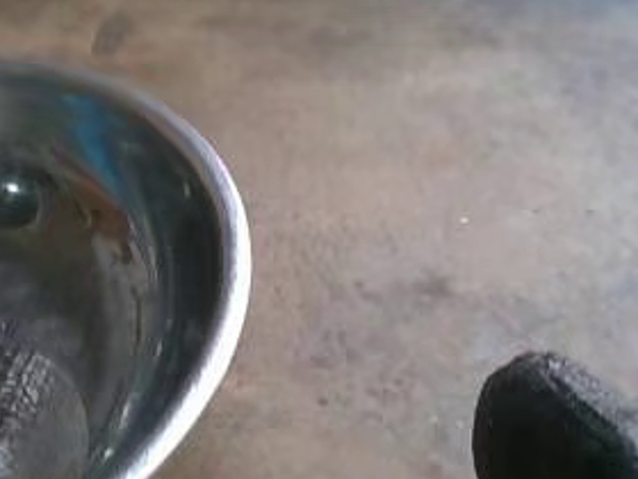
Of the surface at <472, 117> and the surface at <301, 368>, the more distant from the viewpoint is the surface at <472, 117>.
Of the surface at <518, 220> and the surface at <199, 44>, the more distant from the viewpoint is the surface at <199, 44>.
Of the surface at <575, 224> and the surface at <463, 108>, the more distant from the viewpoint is the surface at <463, 108>.
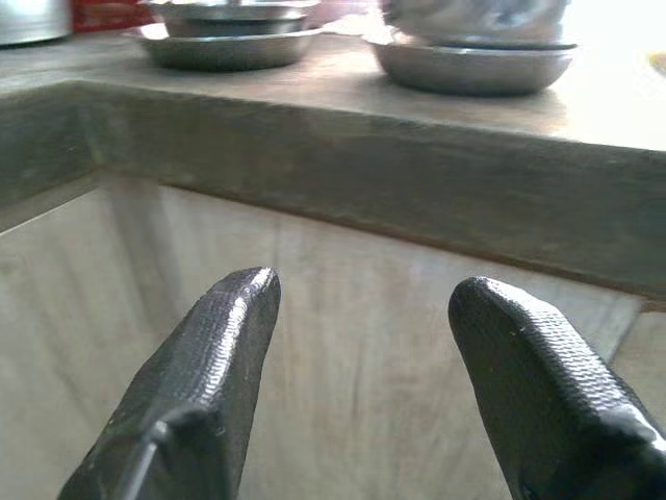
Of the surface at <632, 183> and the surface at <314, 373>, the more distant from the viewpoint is the surface at <314, 373>.
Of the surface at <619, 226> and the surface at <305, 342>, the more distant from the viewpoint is the surface at <305, 342>.
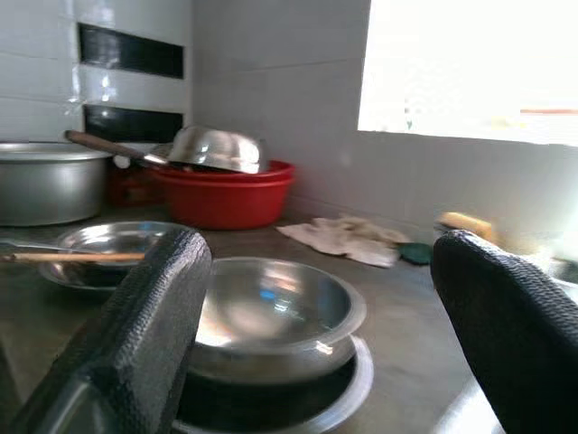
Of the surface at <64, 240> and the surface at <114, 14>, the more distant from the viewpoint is the surface at <114, 14>.
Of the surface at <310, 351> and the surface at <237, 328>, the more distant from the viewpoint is the surface at <237, 328>.
